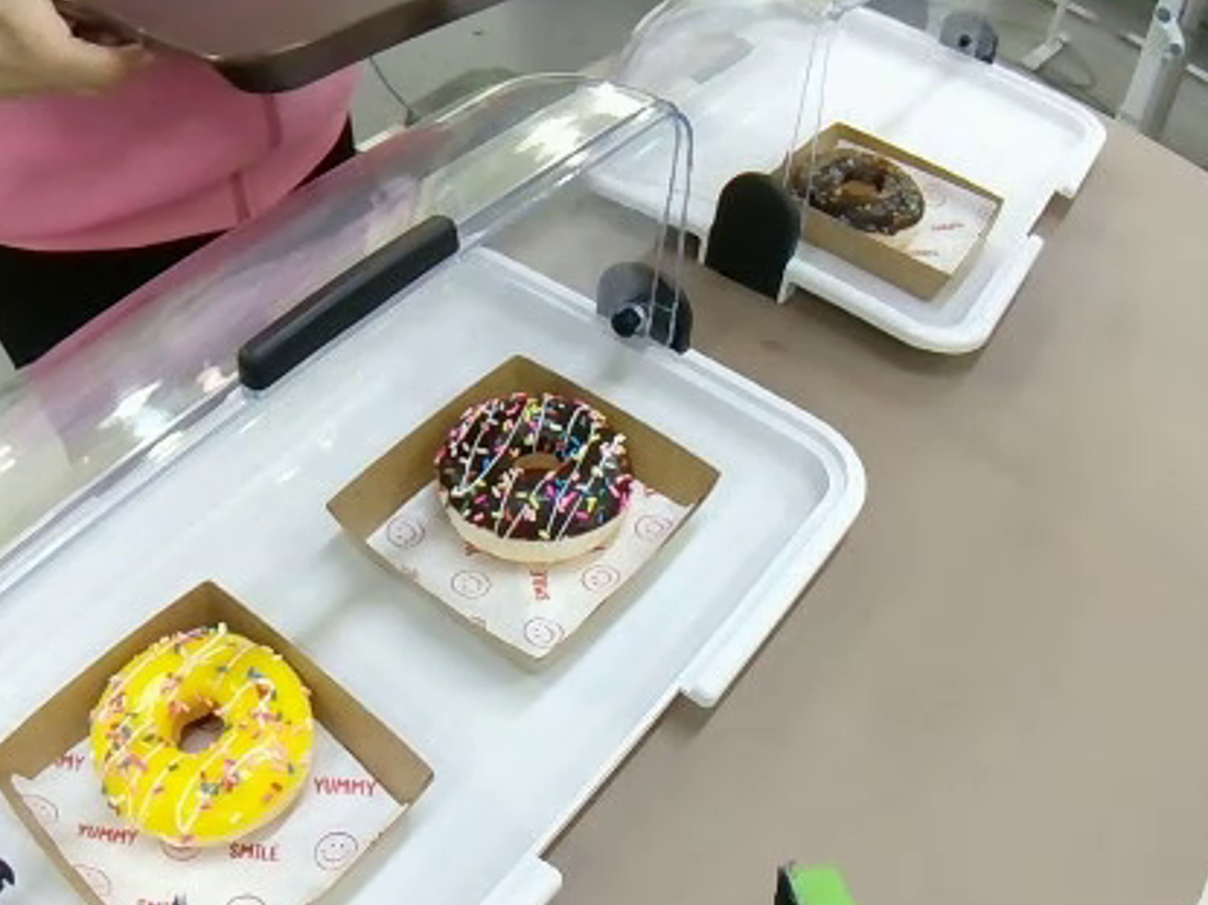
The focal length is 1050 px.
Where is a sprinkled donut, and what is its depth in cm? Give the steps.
Position in the image: (531, 464)
Edge pixels: (438, 478), (630, 478)
Span in pixels = 630 - 438 = 192 px
Physical span ~ 9.0 cm
Distance = focal length * physical span / span in pixels = 1050 * 9.0 / 192 = 49.2 cm
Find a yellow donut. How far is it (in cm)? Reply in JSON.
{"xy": [213, 792], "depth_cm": 40.1}
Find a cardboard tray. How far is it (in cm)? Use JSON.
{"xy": [668, 464], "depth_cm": 51.4}
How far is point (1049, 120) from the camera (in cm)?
77.4
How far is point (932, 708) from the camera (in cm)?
46.0
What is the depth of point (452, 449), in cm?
49.6
